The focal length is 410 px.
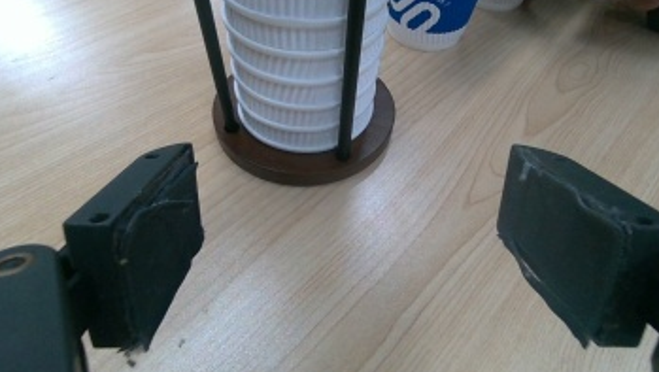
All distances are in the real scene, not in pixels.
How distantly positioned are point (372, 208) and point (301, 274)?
0.052 m

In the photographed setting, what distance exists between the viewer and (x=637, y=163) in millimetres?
242

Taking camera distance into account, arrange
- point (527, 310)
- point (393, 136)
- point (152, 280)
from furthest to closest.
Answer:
point (393, 136) > point (527, 310) > point (152, 280)

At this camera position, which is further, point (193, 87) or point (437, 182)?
point (193, 87)

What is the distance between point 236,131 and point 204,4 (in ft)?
0.243

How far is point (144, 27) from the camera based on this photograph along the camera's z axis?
0.998ft

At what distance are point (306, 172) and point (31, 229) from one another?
13.7 cm

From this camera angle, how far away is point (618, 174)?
0.235 meters

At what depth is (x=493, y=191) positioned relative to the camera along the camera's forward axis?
22.3cm

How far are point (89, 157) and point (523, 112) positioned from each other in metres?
0.264

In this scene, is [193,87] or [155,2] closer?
[193,87]

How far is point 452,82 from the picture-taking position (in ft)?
0.920

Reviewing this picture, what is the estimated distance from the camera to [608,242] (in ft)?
0.236

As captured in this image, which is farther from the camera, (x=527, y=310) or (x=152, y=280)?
(x=527, y=310)

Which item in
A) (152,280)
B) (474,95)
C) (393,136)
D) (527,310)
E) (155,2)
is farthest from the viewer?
(155,2)

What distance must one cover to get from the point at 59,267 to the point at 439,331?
15.0cm

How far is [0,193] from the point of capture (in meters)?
0.208

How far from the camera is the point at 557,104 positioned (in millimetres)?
271

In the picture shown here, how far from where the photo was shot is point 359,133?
0.228 metres

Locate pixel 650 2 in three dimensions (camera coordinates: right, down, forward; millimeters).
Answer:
(246, -140, 310)

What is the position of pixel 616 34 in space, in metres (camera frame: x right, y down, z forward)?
(0.232, -0.122, 0.328)

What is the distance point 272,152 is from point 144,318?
5.75 inches

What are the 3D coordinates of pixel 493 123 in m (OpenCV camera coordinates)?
(0.103, -0.039, 0.257)
